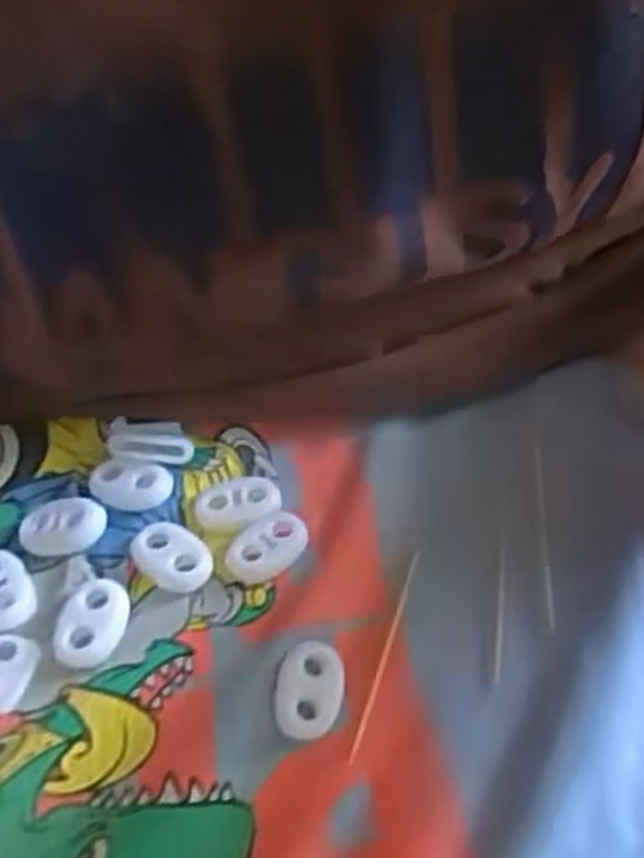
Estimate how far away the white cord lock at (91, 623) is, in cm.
22.0
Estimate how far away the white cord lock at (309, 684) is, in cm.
21.2
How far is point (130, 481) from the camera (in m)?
0.24
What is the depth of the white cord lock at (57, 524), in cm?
23.3
